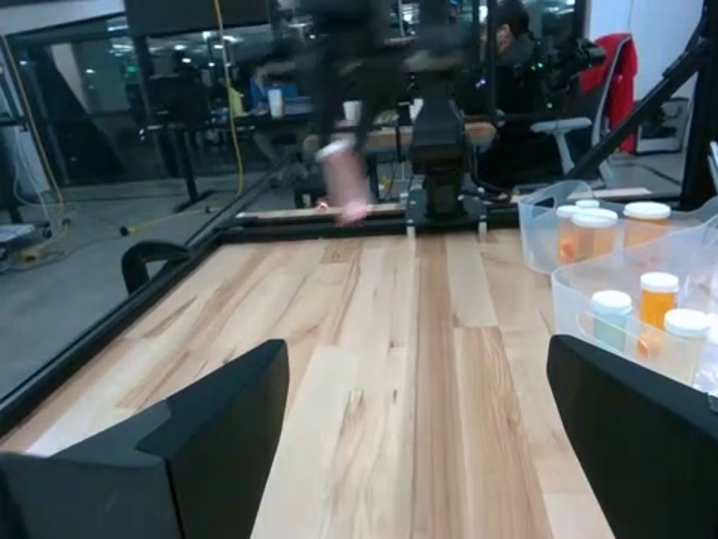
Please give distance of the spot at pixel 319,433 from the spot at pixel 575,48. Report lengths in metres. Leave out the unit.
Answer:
2.09
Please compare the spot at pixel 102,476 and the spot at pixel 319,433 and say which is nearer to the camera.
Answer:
spot at pixel 102,476
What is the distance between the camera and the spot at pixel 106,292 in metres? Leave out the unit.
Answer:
2.54
